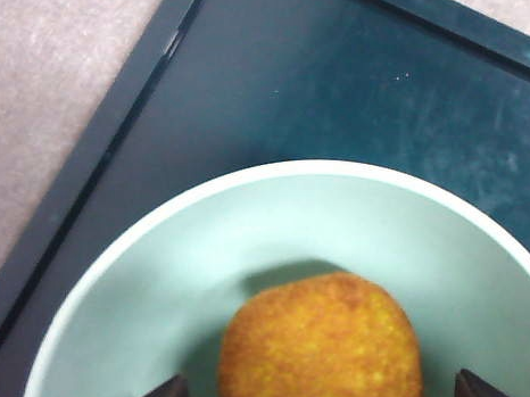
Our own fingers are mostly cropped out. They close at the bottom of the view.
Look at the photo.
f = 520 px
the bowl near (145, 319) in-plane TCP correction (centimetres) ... 5 to the left, then 1 up
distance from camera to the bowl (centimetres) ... 13
